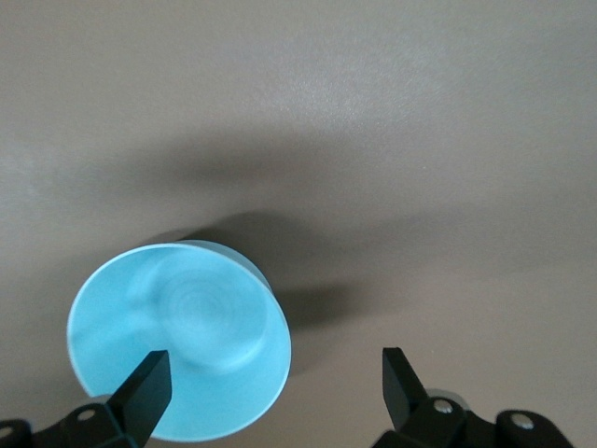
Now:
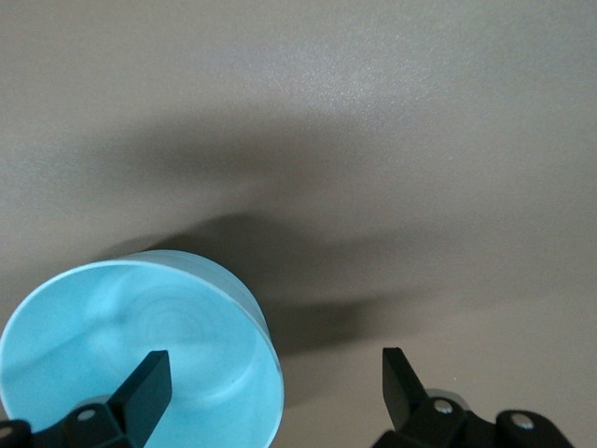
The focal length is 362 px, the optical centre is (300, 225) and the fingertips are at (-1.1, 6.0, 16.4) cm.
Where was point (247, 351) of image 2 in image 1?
[259, 326]
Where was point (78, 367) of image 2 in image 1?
[124, 340]
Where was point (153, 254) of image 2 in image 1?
[184, 242]
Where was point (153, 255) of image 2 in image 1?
[184, 243]
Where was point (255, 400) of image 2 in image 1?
[263, 368]
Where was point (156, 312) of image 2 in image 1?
[184, 292]
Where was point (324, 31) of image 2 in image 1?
[323, 68]
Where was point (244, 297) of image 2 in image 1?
[259, 277]
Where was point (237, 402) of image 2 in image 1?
[249, 370]
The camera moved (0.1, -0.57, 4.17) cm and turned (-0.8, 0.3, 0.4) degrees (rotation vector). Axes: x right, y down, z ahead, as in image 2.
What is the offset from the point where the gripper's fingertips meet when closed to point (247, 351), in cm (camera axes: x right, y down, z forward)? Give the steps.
In image 1: (259, 326)
Lens distortion: small
Without the rotation = (259, 326) rotated by (0.8, -0.3, -0.4) degrees = (258, 321)
Parallax in y = 321 − 351 = -30 px
Pixels from centre = 321 − 225 = 96 px
Depth = (focal length × move down − pixels from centre × move ahead) ÷ parallax = (362 × (-0.57) − 96 × 4.17) ÷ (-30) = (-206.34 − 400.32) ÷ (-30) = -606.66 ÷ (-30) = 20.2 cm
Right of the camera = (x − centre x) × depth ÷ focal length = (247 − 300) × 20.2 ÷ 362 = -3.0 cm
Down from the camera = (y − centre y) × depth ÷ focal length = (351 − 225) × 20.2 ÷ 362 = 7.0 cm
Offset = (right, down, depth) − fingertips = (-3.0, 7.0, 20.2) − (-1.1, 6.0, 16.4) = (-1.9, 1.0, 3.8) cm
Is that point where the fingertips would close? no
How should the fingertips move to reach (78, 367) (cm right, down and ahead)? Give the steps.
In image 1: (124, 340)
Lens distortion: small
Without the rotation = (124, 340) rotated by (0.8, -0.3, -0.4) degrees = (123, 336)
Parallax in x = 123 − 78 = 45 px
Pixels from centre = 123 − 300 = -177 px
Depth = (focal length × move right − pixels from centre × move ahead) ÷ parallax = (362 × 0.1 − (-177) × 4.17) ÷ 45 = (36.2 − (-738.09)) ÷ 45 = 774.29 ÷ 45 = 17.2 cm
Right of the camera ≈ -10.7 cm
Down from the camera ≈ 6.8 cm
Offset = (right, down, depth) − fingertips = (-10.7, 6.8, 17.2) − (-1.1, 6.0, 16.4) = (-9.6, 0.8, 0.8) cm
Is that point where the fingertips would close? no
